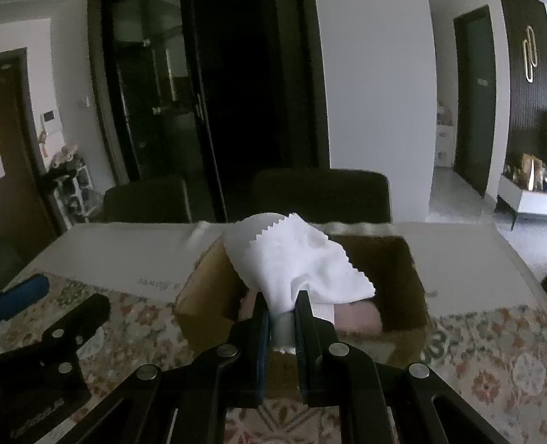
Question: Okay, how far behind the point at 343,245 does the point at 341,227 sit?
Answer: 29 centimetres

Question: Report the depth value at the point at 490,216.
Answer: 187 centimetres

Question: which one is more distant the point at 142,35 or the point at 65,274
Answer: The point at 142,35

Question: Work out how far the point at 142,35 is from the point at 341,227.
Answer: 179 centimetres

